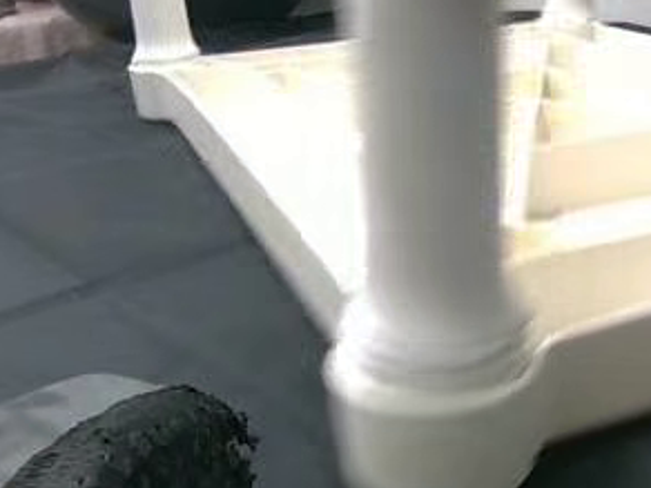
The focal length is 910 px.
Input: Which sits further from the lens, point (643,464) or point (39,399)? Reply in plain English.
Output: Of the pair point (39,399) and point (643,464), the one farther out is point (39,399).
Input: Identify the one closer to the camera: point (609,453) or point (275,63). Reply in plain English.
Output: From the camera's viewpoint, the closer of point (609,453) and point (275,63) is point (609,453).
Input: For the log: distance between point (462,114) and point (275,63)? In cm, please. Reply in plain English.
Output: The segment joining point (462,114) and point (275,63) has a length of 43.8 cm.
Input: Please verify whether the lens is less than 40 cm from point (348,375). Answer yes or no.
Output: yes
